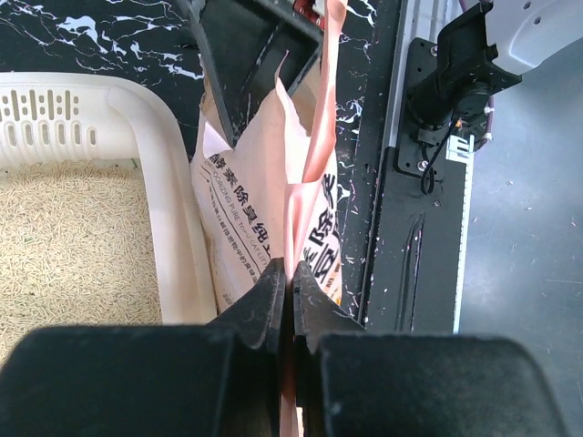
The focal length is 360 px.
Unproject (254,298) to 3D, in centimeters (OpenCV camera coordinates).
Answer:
(-1.1, 2.1, 9.8)

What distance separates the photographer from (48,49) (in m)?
0.39

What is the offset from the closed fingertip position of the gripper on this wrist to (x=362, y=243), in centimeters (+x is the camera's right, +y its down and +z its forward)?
(9.0, 0.8, 30.6)

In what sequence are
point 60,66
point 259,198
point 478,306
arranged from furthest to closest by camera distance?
point 478,306 > point 60,66 > point 259,198

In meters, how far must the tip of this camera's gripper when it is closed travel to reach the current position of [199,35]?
0.12

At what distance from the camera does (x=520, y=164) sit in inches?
20.18

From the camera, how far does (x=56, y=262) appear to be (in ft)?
1.12

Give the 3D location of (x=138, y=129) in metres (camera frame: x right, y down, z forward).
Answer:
(-0.130, -0.077, 0.296)

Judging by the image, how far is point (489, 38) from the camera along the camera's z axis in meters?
0.33

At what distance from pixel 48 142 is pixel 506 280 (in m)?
0.55

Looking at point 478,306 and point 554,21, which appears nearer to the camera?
point 554,21

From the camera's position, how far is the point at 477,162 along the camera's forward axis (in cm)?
49.6

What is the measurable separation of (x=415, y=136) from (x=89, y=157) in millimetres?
379

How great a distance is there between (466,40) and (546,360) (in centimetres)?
42.3

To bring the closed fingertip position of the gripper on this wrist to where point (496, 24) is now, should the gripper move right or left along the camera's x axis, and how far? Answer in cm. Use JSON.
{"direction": "right", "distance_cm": 19.1}

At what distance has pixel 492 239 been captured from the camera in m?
0.48

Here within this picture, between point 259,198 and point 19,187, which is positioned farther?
point 19,187

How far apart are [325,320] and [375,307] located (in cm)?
36.8

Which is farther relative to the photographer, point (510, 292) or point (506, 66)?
point (510, 292)

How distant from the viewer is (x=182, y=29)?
0.42m

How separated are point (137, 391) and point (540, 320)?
23.01 inches

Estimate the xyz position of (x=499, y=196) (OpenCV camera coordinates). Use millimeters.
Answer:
(291, -36, 495)

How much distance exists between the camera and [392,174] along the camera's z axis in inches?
18.17

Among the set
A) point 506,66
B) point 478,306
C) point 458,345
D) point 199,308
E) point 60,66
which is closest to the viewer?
point 458,345

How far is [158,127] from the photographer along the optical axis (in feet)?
1.00

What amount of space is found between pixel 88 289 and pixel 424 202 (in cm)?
40.3

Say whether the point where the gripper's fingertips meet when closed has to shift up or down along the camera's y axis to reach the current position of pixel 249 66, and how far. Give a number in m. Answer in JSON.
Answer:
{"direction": "up", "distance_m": 0.100}
